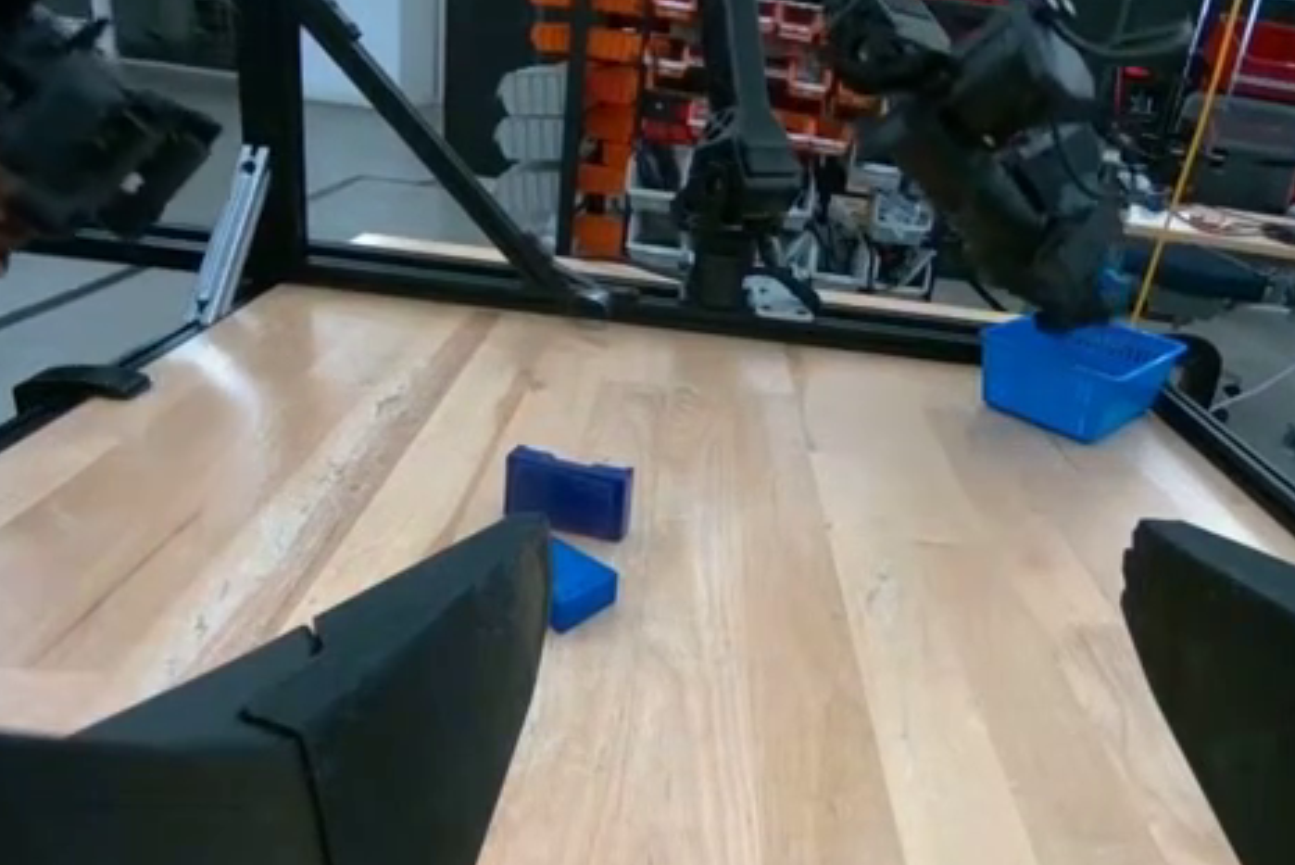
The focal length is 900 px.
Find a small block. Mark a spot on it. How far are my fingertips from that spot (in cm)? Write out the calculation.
Where the fingertips would meet: pixel (833, 548), depth: about 10.9 cm
Small block: pixel (571, 490), depth: about 43.8 cm
Ahead = object depth - fingertip depth = 43.8 - 10.9 = 32.9 cm
Right of the fingertips: about -9.6 cm
Down from the fingertips: about 2.8 cm
Total distance = sqrt(ahead^2 + right^2 + down^2) = sqrt(32.9^2 + (-9.6)^2 + 2.8^2) = 34.4 cm
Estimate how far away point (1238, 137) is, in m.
2.442
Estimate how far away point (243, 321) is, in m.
0.646
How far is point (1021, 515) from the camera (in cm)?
52.9
